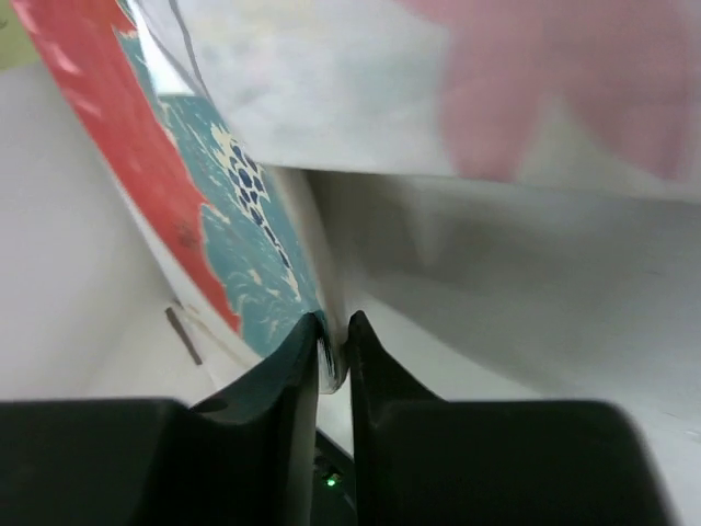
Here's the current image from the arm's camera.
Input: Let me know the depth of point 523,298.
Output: 103 millimeters.
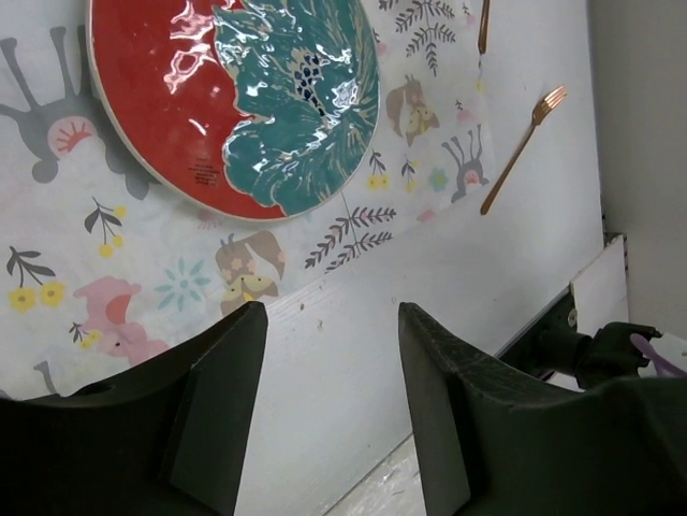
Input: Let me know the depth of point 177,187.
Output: 266 millimeters.
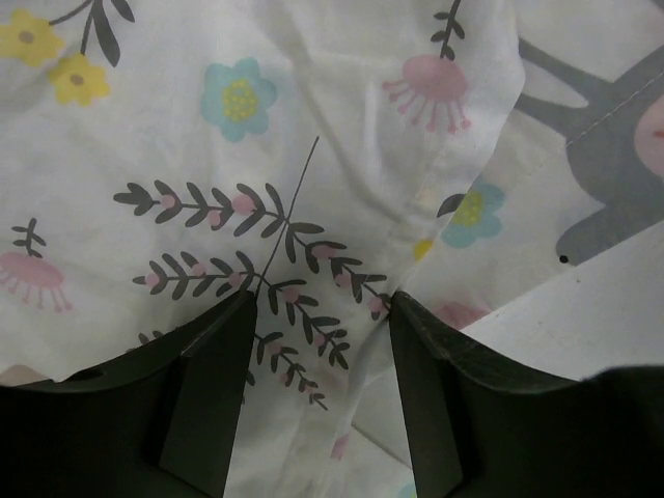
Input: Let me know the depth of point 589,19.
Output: 138 millimeters.
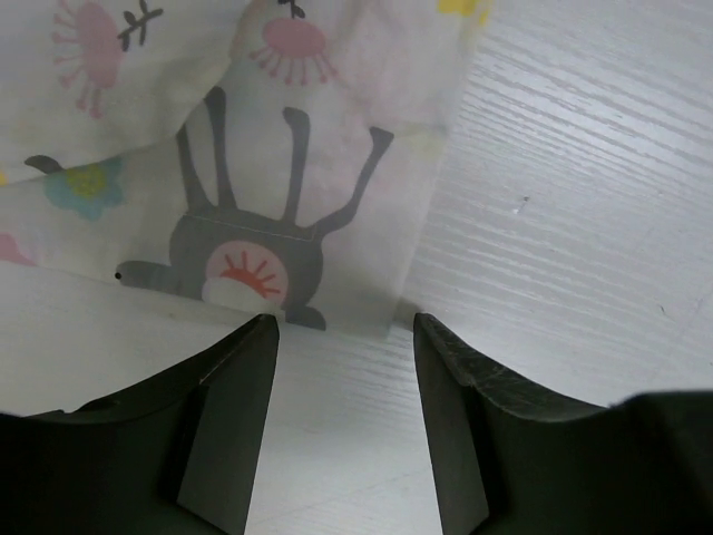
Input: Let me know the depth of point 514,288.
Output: 143 millimeters.
